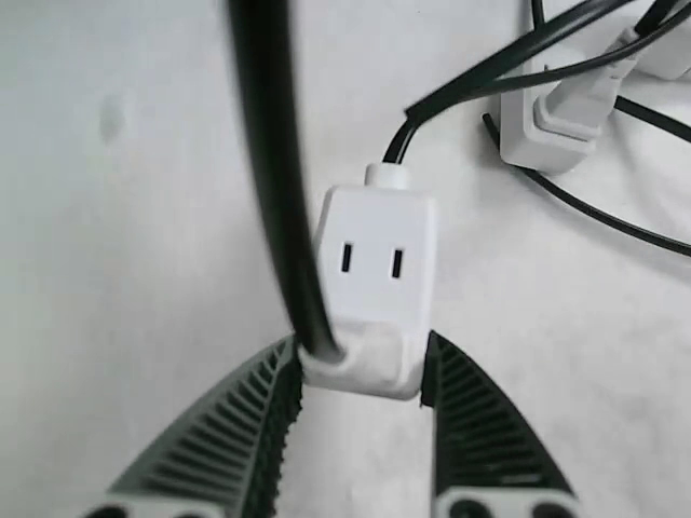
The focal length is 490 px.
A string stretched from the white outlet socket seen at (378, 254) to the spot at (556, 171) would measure 3.5 inches.
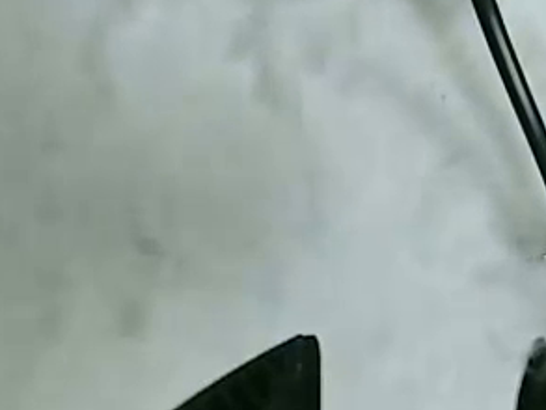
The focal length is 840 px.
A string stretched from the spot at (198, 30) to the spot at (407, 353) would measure 3.9 inches.
